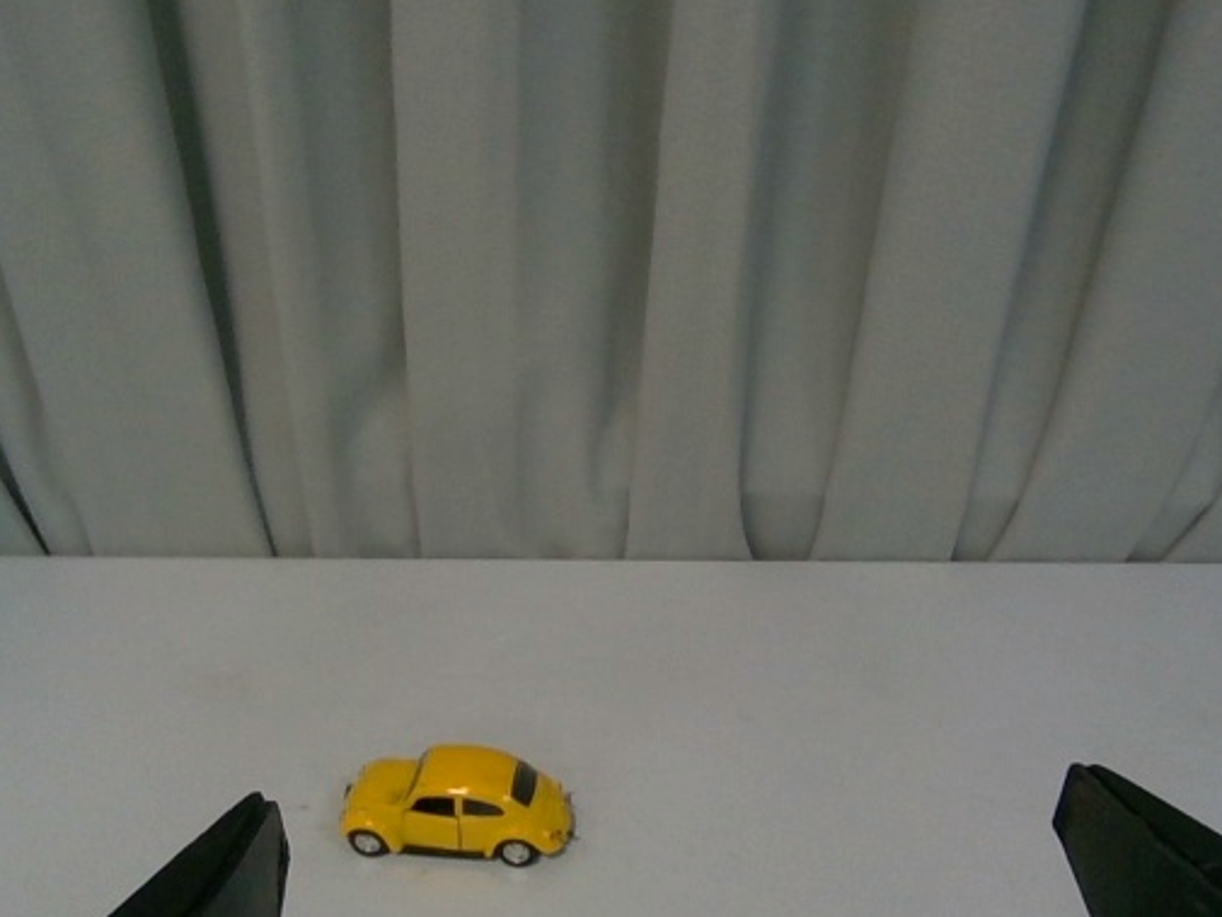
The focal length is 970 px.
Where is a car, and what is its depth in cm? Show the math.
Pixel: (458, 802)
Endpoints: (346, 795), (573, 812)
Apparent size = √((573 - 346)² + (812 - 795)²) = 228 px
Physical size ≈ 10.1 cm
Depth = focal length · physical size / apparent size = 970 · 10.1 / 228 = 43.0 cm
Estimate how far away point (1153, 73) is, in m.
0.47
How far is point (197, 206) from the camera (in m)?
0.55
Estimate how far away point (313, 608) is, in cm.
62.5
